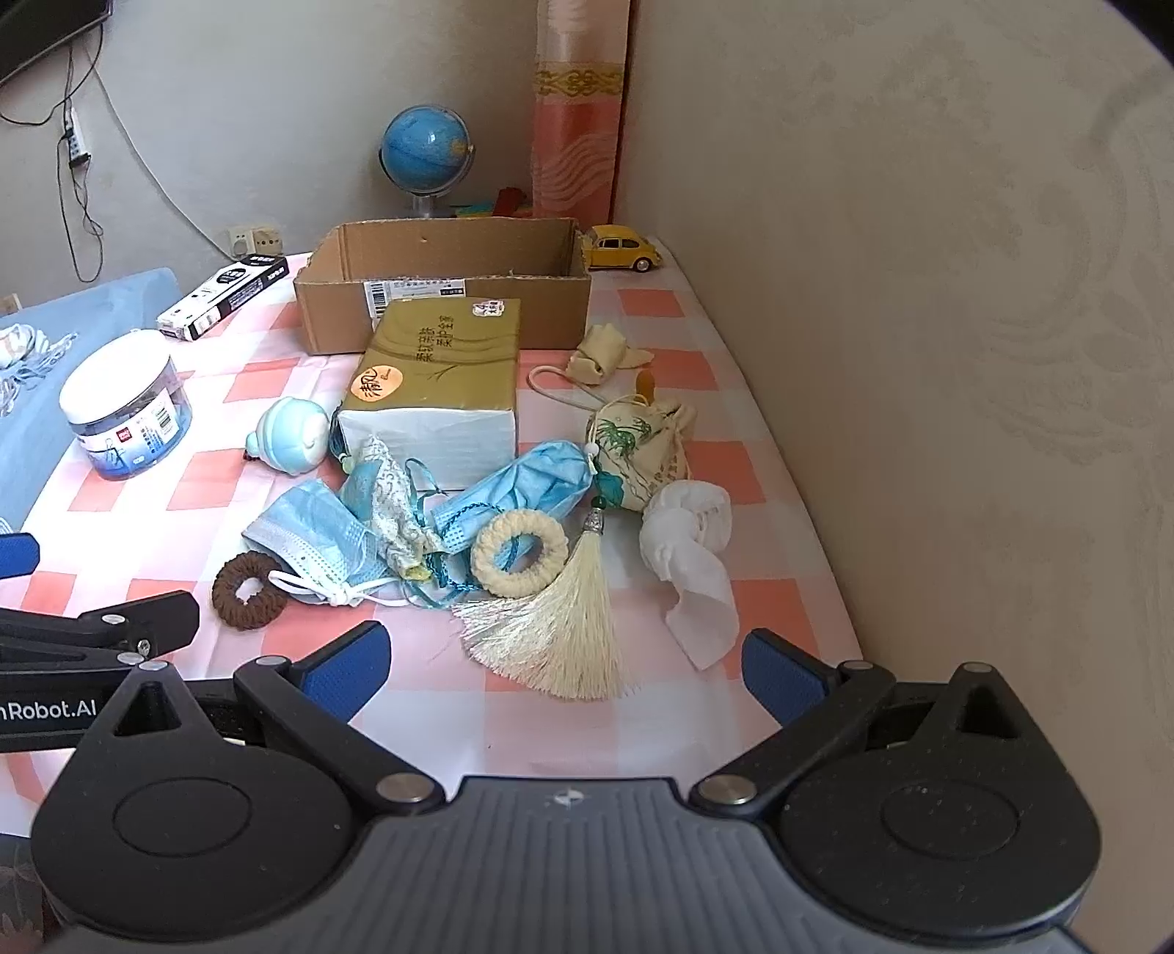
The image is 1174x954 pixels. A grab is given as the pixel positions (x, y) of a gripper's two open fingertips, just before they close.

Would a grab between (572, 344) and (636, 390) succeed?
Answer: No

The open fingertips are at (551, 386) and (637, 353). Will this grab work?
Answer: Yes

